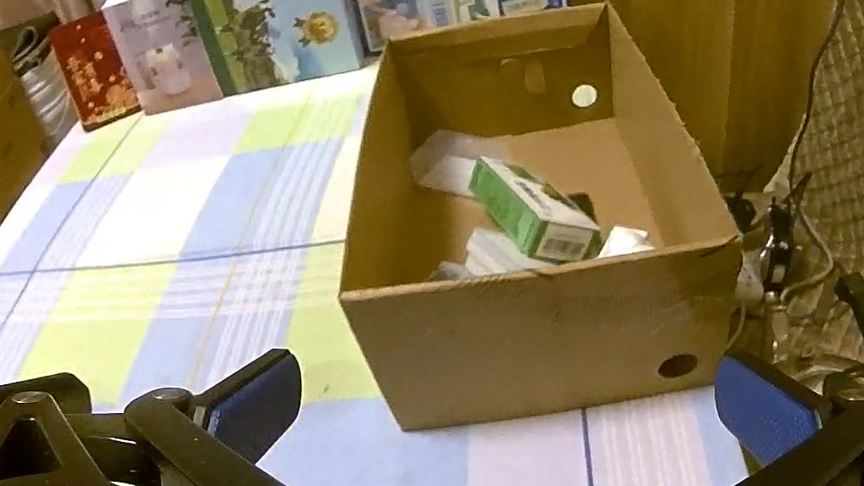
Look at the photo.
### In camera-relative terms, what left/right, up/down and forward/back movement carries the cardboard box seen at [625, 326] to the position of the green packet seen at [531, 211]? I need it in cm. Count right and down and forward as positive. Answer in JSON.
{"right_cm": -4.8, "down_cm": -6.2, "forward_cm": 11.1}

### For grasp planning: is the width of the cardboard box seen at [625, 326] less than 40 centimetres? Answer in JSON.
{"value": true}

